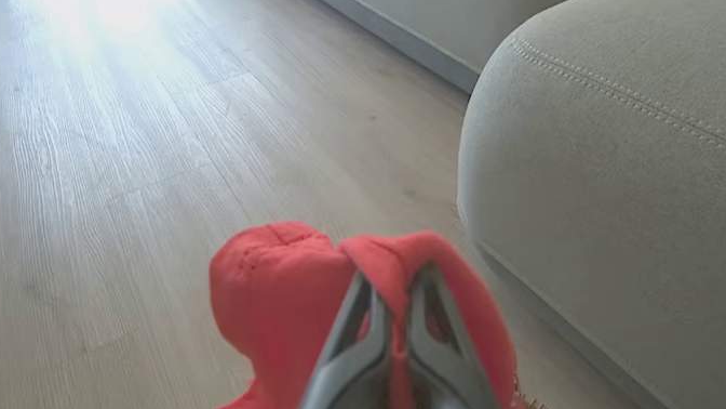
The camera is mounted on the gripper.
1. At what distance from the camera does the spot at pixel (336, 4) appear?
about 138.2 cm
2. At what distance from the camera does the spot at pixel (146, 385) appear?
about 65.8 cm
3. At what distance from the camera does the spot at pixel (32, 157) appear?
about 108.8 cm
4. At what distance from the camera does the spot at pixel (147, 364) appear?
about 68.3 cm
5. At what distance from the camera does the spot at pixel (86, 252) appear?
about 85.9 cm
